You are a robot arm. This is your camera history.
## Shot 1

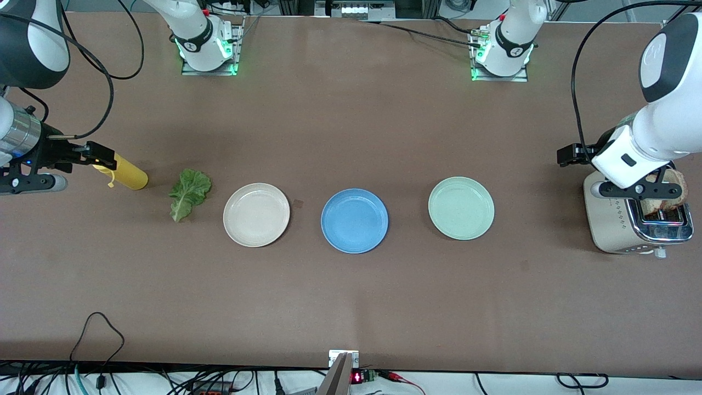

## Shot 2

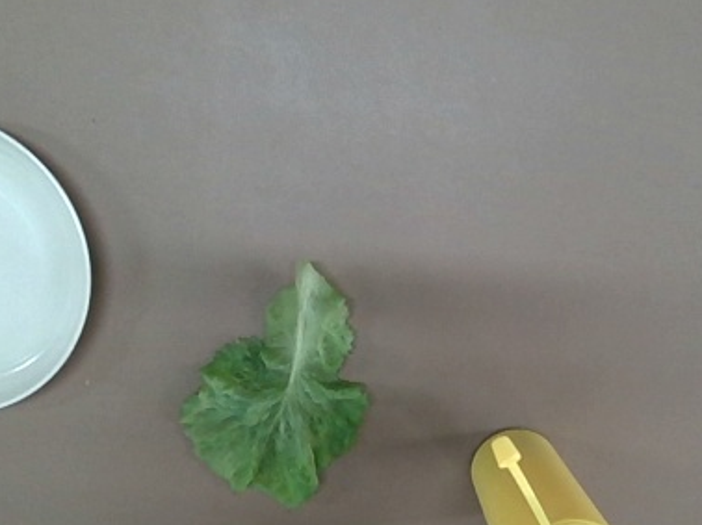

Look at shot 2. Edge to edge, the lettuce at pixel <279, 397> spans 14.0 cm.
